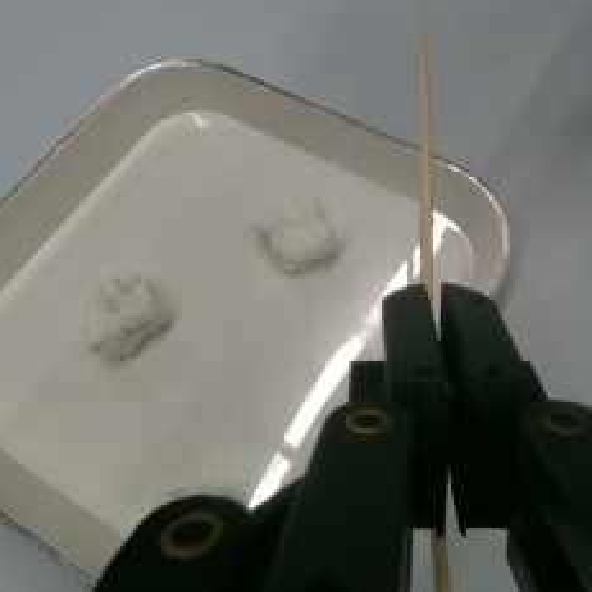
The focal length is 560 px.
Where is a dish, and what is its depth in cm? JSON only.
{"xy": [73, 436], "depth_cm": 16.3}
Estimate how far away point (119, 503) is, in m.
0.15
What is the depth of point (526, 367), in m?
0.08
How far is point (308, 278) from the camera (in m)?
0.18
